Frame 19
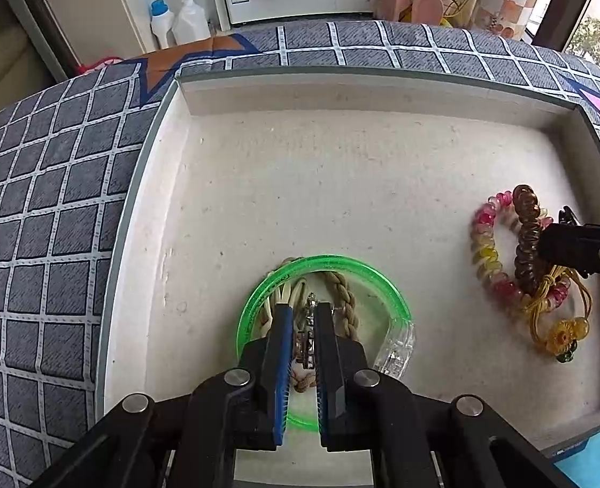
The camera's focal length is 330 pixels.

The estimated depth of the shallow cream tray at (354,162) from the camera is 18 centimeters.
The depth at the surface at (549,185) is 17 centimeters.
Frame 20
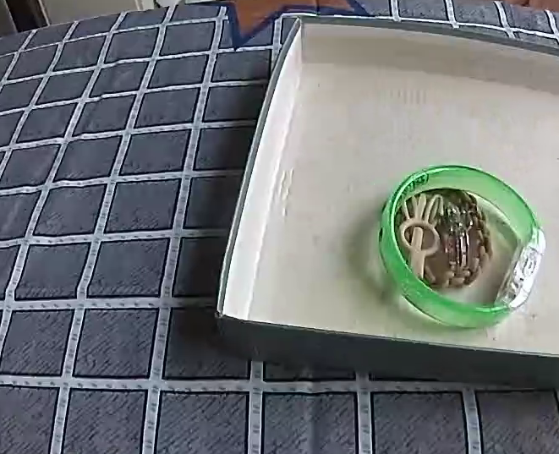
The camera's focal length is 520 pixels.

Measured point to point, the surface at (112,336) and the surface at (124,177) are 10 centimeters apart.
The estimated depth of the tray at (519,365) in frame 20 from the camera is 17 centimeters.
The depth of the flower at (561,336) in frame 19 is 13 centimeters.
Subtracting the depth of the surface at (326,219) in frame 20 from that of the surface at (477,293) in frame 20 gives -3 centimeters.
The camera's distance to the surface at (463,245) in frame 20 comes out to 22 centimeters.
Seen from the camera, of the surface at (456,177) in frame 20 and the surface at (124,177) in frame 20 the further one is the surface at (124,177) in frame 20.
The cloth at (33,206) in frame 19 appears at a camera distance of 19 centimeters.
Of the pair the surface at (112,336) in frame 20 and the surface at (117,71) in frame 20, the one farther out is the surface at (117,71) in frame 20.
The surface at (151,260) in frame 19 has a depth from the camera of 16 centimeters.
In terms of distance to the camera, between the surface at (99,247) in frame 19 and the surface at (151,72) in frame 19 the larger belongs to the surface at (151,72) in frame 19.
